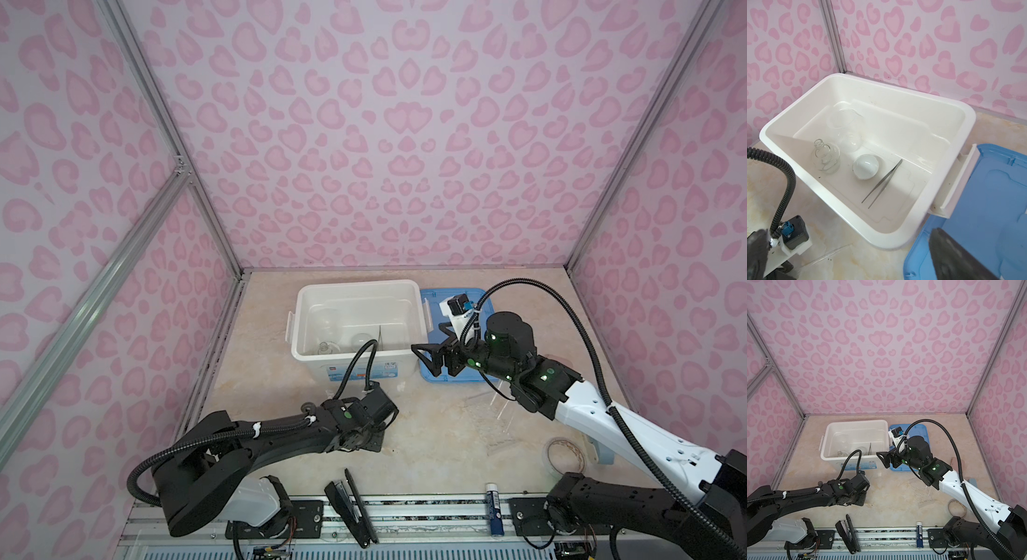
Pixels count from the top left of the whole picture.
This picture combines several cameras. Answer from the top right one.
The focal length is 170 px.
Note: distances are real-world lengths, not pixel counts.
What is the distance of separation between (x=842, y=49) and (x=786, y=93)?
0.316 meters

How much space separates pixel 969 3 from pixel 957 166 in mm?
389

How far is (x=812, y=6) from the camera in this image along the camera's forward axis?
1.955 ft

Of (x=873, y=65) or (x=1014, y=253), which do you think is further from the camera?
(x=873, y=65)

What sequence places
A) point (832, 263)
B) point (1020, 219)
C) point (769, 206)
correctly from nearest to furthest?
1. point (832, 263)
2. point (1020, 219)
3. point (769, 206)

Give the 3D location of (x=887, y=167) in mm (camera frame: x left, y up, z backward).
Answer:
(4, -64, -421)

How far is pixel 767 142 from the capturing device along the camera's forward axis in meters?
0.266

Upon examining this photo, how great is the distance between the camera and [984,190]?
380 mm

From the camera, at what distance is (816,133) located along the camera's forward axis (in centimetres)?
39.6

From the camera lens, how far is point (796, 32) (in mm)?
580

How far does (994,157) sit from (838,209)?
14.60 inches

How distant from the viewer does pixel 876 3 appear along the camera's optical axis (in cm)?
53.7

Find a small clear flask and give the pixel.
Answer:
(826, 157)

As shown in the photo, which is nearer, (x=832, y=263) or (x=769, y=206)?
(x=832, y=263)

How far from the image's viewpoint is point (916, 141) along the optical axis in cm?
38.0

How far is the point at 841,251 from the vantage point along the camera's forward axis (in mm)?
312

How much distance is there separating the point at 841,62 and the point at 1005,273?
812 mm

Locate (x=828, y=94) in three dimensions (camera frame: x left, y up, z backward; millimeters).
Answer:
(149, 106, -403)

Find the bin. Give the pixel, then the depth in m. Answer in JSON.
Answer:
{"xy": [867, 83], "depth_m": 0.361}
